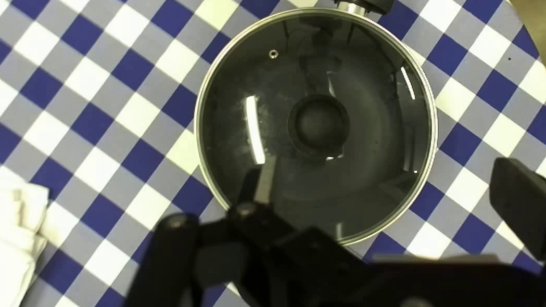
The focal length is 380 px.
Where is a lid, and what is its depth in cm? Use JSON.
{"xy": [314, 102], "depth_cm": 48.4}
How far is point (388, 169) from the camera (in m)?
0.458
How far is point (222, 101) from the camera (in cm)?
43.5
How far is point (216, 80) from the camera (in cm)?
41.2
